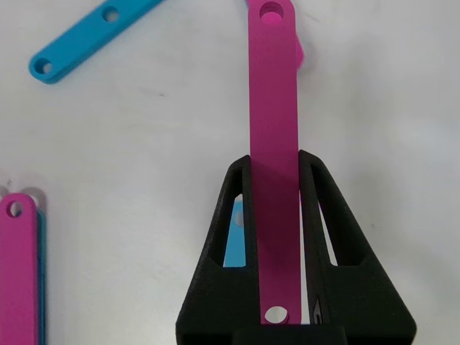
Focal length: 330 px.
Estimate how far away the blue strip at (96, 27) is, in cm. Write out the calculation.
Real size ~ 1.9 cm
Edge pixels: (87, 15), (107, 42)
Size in the image = sqrt((107 - 87)**2 + (42 - 15)**2) = 34 px
Depth = focal length * real size / size in the image = 330 * 1.9 / 34 = 18.4 cm
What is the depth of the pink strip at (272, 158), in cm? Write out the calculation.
Real size ~ 1.8 cm
Edge pixels: (251, 159), (297, 158)
Size in the image = sqrt((297 - 251)**2 + (159 - 158)**2) = 46 px
Depth = focal length * real size / size in the image = 330 * 1.8 / 46 = 12.9 cm
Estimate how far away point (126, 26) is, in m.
0.199
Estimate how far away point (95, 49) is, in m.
0.198
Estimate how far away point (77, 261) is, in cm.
19.0
